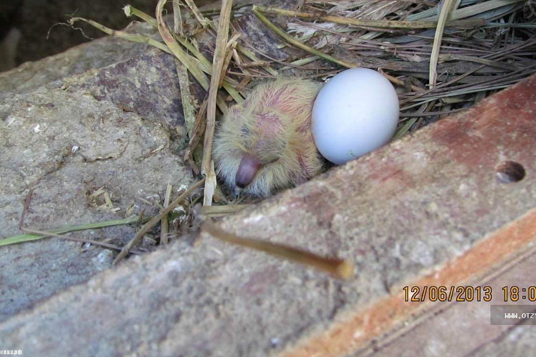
true width of the white egg at [354, 114]: 3 centimeters.
required jaw opening for the newborn bird chick at [268, 139]: 4 centimeters.
distance from camera to the newborn bird chick at [268, 139]: 28 centimeters.
